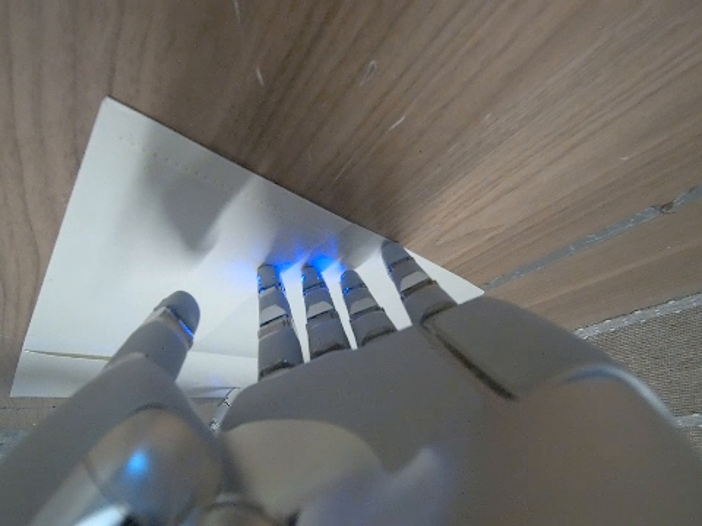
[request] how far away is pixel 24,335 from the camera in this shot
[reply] About 220 millimetres.
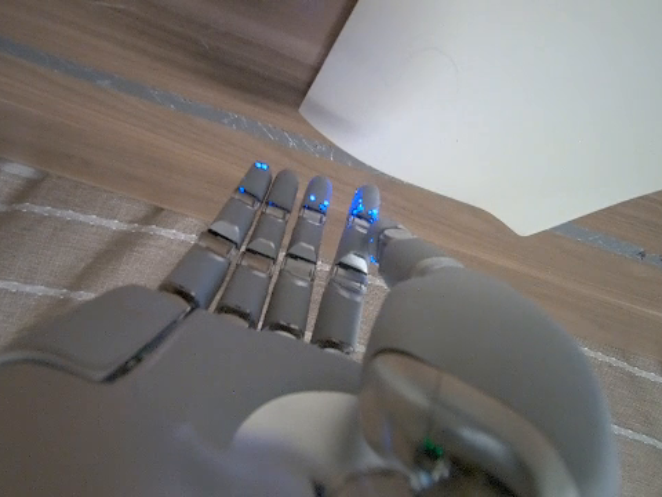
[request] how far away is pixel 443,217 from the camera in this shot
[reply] About 319 millimetres.
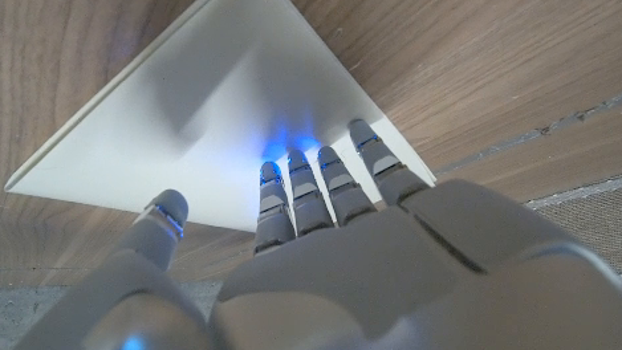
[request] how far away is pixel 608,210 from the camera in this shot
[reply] About 418 millimetres.
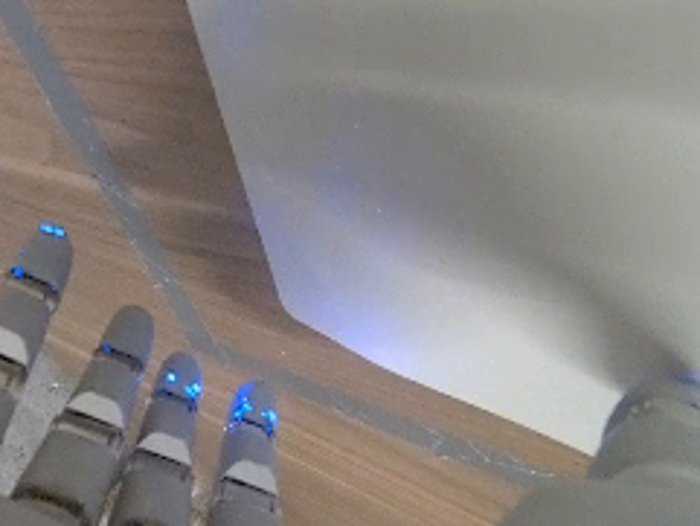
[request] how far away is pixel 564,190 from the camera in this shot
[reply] About 138 millimetres.
